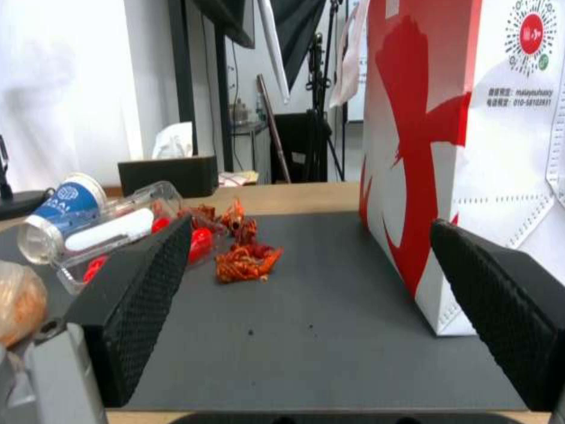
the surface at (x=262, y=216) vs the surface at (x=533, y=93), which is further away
The surface at (x=262, y=216)
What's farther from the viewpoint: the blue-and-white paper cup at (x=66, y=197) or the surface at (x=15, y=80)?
The surface at (x=15, y=80)
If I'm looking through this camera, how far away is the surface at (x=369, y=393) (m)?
About 0.223 meters
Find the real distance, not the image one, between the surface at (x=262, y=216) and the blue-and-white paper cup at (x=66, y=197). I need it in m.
About 0.337 meters
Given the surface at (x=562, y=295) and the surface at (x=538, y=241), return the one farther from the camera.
The surface at (x=538, y=241)
